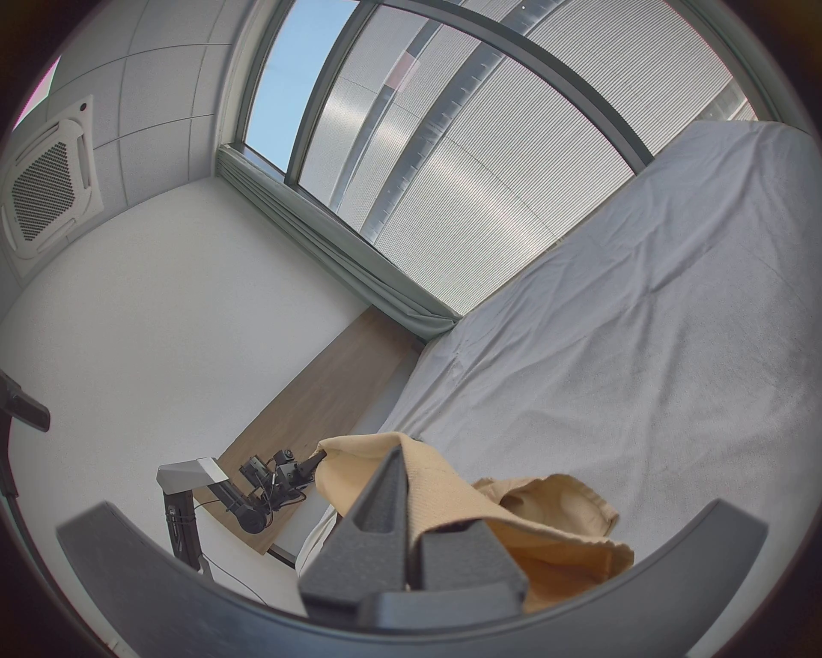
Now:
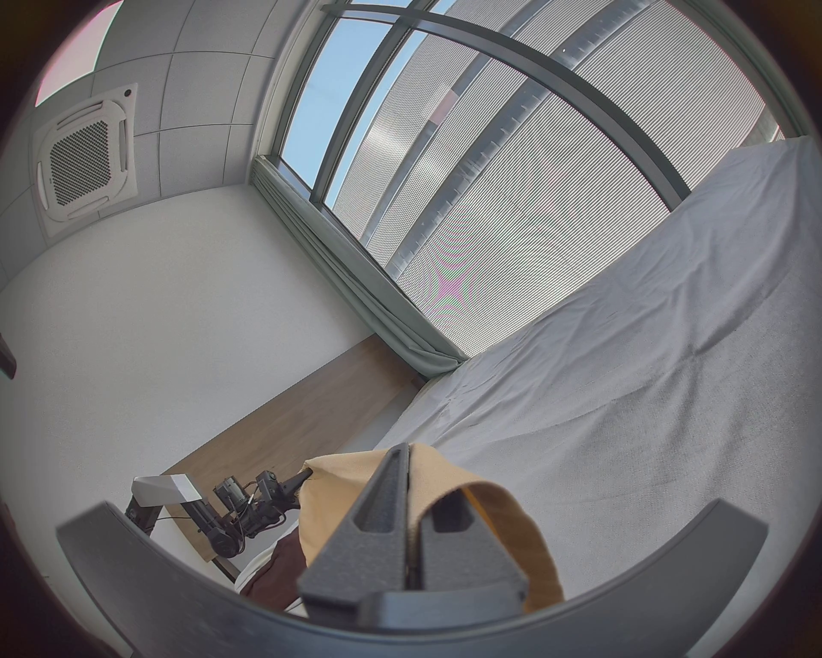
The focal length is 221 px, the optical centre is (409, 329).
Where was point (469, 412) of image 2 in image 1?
[479, 359]
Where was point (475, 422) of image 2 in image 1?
[488, 364]
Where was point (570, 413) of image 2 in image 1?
[565, 342]
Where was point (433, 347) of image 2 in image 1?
[428, 310]
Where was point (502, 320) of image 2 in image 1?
[489, 279]
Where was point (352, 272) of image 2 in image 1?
[341, 249]
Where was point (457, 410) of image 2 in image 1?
[467, 360]
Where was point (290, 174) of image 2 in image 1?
[258, 159]
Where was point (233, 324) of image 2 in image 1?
[234, 319]
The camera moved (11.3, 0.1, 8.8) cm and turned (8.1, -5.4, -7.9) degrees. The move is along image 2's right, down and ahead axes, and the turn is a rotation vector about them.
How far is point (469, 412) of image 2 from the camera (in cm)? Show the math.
In image 1: (479, 359)
Lens distortion: small
Without the rotation = (479, 359) rotated by (-8.1, 5.4, 7.9) degrees = (498, 405)
Parallax in x = 498 - 469 = 29 px
Pixels from centre = 498 - 409 = 89 px
Depth = (focal length * move right - pixels from centre * move ahead) / parallax = (221 * 11.3 - 89 * 8.8) / 29 = (2497.3 - 783.2) / 29 = 1714.1 / 29 = 59.1 cm
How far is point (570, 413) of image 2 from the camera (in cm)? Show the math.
In image 1: (565, 342)
Lens distortion: too large to triangulate
Depth by eye ≈ 29.5 cm
